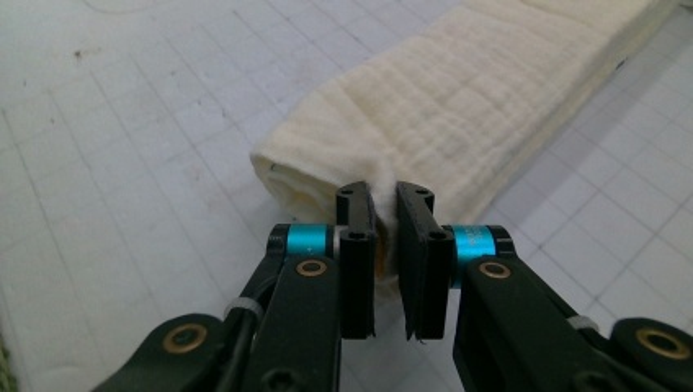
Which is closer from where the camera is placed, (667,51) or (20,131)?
(20,131)

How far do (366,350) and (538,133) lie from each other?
0.345 feet

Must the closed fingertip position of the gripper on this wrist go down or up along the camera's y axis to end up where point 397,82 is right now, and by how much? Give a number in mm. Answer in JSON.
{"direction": "up", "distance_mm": 52}

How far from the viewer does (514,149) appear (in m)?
0.125

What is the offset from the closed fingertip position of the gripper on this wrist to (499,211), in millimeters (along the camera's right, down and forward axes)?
(47, -2, 19)

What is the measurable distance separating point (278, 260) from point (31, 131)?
146 millimetres

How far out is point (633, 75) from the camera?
177 mm

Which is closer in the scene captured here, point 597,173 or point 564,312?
point 564,312

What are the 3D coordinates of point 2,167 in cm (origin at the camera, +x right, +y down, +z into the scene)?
(-14.0, -1.2, 14.3)

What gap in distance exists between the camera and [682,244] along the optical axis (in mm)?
132

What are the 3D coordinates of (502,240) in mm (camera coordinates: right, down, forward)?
(35, 10, 81)

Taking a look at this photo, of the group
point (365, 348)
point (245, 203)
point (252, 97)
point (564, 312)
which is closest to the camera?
point (564, 312)

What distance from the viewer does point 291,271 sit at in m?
0.068

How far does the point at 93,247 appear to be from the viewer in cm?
12.7

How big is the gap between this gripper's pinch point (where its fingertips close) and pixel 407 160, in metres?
0.022

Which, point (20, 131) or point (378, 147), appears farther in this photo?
point (20, 131)

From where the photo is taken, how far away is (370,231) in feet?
0.260

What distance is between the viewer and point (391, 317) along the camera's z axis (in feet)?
0.345

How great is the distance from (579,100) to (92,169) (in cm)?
21.2

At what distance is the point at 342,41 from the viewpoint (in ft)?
0.603

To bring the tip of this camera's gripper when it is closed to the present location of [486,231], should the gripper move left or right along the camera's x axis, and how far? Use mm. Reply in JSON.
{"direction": "right", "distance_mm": 23}

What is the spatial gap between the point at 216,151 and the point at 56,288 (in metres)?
0.073

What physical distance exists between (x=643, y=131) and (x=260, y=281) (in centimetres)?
18.1

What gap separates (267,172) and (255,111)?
55mm

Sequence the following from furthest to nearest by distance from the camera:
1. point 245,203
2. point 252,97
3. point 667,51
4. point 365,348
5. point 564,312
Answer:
point 667,51 → point 252,97 → point 245,203 → point 365,348 → point 564,312

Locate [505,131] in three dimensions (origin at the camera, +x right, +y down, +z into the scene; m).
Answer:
(0.057, -0.023, 0.127)

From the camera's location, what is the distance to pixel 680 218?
13.8 centimetres
